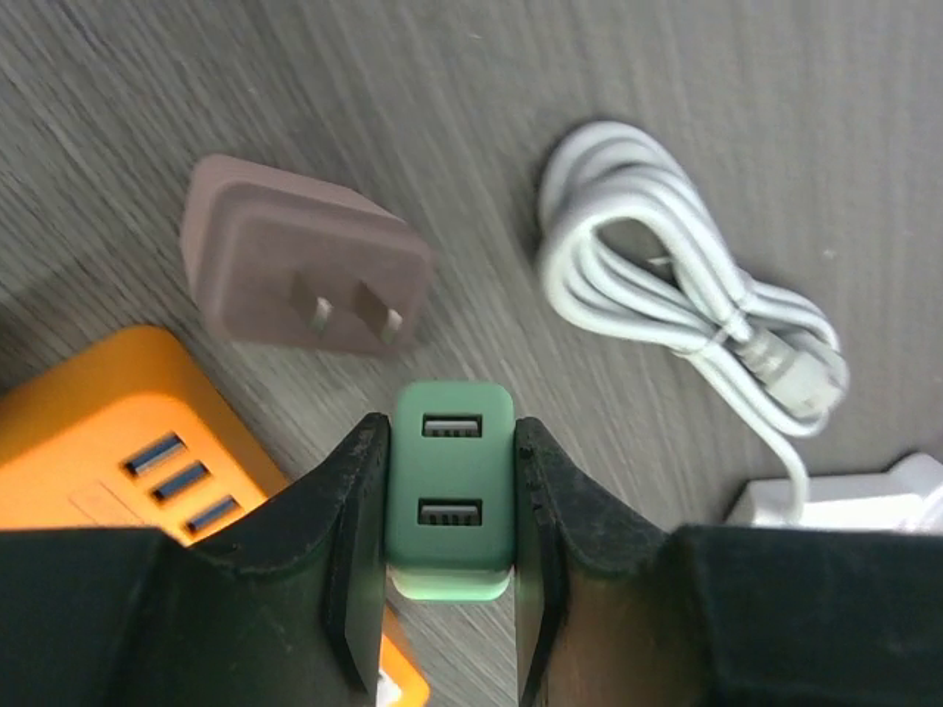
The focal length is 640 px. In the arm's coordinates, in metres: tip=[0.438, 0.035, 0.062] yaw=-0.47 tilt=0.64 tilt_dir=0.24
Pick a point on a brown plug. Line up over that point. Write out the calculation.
Brown plug: at (307, 265)
Spot straight below the gripper: (373, 361)
Gap right in the picture ≈ -0.029 m
Gap up in the picture ≈ 0.047 m
Picture right, in the arm's axes = (cos(yaw), sin(yaw)) = (cos(-0.47), sin(-0.47)) = (0.892, -0.453)
Picture up, in the arm's axes = (-sin(yaw), cos(yaw)) = (0.453, 0.892)
Move = gap right × picture right + gap up × picture up = -0.029 × (0.892, -0.453) + 0.047 × (0.453, 0.892) = (-0.005, 0.055) m
Target = tip + move = (0.438, 0.035) + (-0.005, 0.055) = (0.433, 0.090) m
Distance to move = √((-0.005)² + 0.055²) = 0.055 m
Lined up to begin with (within 0.02 m)? 0.055 ≥ 0.02, so no
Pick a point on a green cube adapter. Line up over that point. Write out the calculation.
Green cube adapter: at (450, 467)
Spot straight below the gripper: (373, 361)
Gap right in the picture ≈ -0.011 m, ignoring height (the point only appears right of the landing spot because of the viewpoint)
Gap up in the picture ≈ 0.008 m, ignoring height (the point only appears below the landing spot because of the viewpoint)
Picture right, in the arm's axes = (cos(yaw), sin(yaw)) = (cos(-0.47), sin(-0.47)) = (0.892, -0.453)
Picture up, in the arm's axes = (-sin(yaw), cos(yaw)) = (0.453, 0.892)
Move = gap right × picture right + gap up × picture up = -0.011 × (0.892, -0.453) + 0.008 × (0.453, 0.892) = (-0.006, 0.012) m
Target = tip + move = (0.438, 0.035) + (-0.006, 0.012) = (0.432, 0.047) m
Distance to move = √((-0.006)² + 0.012²) = 0.013 m
Lined up to begin with (within 0.02 m)? 0.013 < 0.02, so yes
